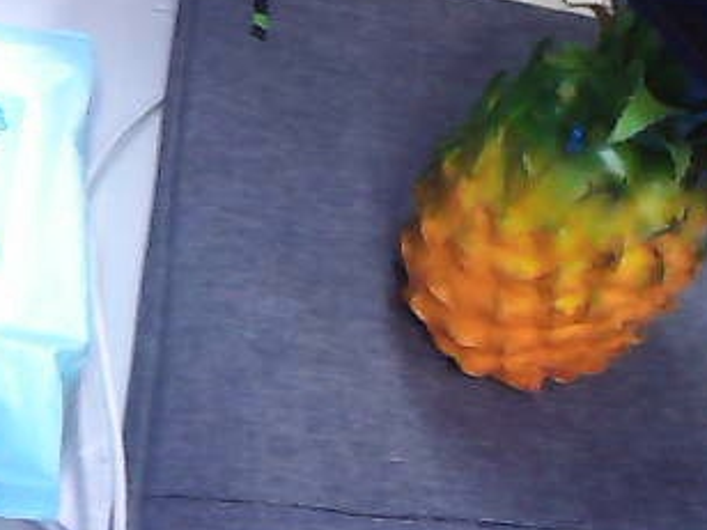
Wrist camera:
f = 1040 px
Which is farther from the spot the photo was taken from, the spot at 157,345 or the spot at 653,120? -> The spot at 157,345.
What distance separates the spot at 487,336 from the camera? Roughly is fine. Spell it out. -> Thirty-eight centimetres.
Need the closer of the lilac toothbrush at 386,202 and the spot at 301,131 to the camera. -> Not in the image.
